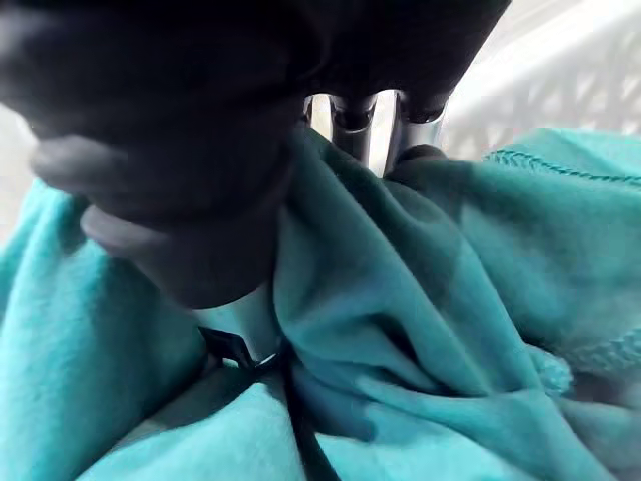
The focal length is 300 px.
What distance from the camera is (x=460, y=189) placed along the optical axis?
0.084 meters

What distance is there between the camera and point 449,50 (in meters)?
0.071

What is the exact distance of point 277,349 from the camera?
78 mm

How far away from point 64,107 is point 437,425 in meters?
0.090

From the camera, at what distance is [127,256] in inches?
2.51

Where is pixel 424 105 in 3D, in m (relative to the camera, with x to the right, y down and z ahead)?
(0.033, -0.043, 0.089)

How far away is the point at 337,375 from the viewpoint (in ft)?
0.250

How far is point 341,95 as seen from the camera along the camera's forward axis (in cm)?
8.3

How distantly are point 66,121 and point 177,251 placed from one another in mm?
28

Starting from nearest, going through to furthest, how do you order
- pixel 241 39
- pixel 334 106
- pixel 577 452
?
pixel 241 39 → pixel 577 452 → pixel 334 106

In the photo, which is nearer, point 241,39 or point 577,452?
point 241,39

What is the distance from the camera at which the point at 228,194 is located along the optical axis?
0.061 m

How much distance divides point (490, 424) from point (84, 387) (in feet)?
0.288

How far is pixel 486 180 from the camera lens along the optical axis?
8.2cm

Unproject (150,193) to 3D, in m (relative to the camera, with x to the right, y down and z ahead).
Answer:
(-0.030, -0.011, 0.055)

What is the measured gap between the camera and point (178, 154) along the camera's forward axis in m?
0.052

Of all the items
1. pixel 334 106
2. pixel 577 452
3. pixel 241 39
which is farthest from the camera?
pixel 334 106

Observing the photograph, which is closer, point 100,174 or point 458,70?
point 100,174

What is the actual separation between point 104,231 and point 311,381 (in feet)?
0.194

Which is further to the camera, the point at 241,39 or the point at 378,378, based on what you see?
the point at 378,378

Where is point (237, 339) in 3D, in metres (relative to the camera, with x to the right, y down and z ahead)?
(-0.018, 0.021, 0.073)

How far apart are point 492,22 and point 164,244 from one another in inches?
3.43

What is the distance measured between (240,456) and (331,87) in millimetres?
86
